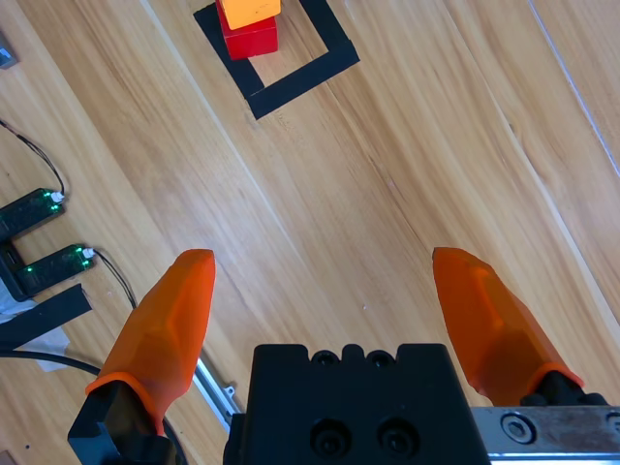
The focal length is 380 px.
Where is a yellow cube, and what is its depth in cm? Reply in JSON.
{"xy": [242, 14], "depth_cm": 26.0}
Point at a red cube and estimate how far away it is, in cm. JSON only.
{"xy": [255, 39], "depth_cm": 28.8}
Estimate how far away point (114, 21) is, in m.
0.311
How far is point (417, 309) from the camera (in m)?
0.338
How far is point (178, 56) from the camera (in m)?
0.315
